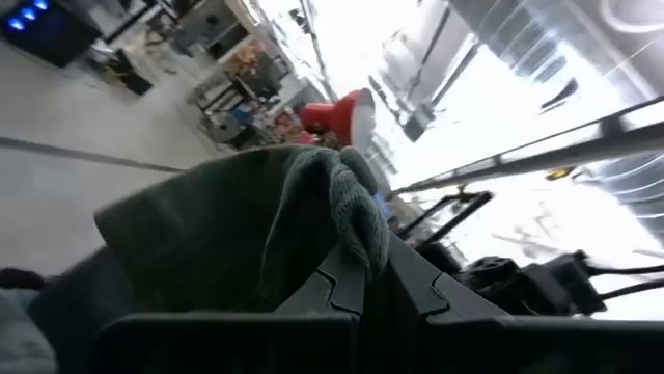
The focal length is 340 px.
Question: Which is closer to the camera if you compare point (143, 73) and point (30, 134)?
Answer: point (30, 134)

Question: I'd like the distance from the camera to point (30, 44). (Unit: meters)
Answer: 2.53

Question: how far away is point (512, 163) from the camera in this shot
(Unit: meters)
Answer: 2.28

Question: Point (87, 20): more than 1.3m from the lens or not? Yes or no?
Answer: yes

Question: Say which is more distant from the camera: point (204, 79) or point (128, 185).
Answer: point (204, 79)

